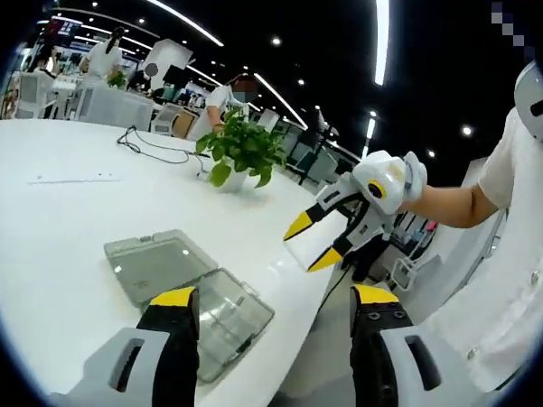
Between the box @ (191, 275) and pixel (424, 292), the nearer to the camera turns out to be the box @ (191, 275).
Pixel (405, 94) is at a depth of 2.33 metres.
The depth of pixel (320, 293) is 0.43 metres.
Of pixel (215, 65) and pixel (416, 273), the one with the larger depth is pixel (215, 65).
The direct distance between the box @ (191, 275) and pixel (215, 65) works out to 6.19 metres.
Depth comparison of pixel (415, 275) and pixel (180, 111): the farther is pixel (180, 111).
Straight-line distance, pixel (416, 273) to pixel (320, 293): 2.41 metres.
